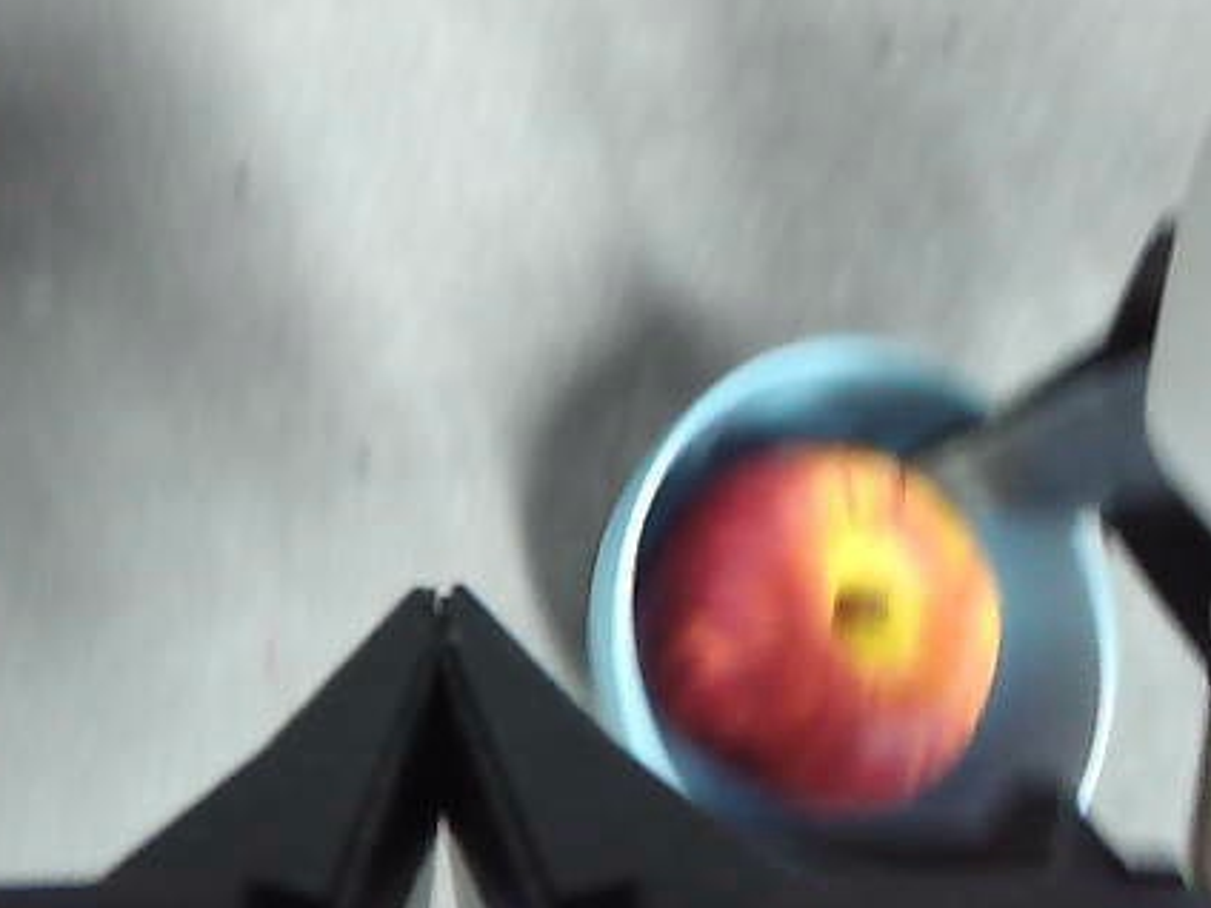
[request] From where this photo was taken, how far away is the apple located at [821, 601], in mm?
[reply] That's 264 millimetres.
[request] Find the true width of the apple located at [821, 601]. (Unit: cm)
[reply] It measures about 7.2 centimetres.
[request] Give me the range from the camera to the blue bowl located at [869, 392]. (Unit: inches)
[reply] Estimated at 11.5 inches.
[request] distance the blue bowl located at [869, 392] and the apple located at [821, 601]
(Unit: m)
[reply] It comes to 0.054 metres.
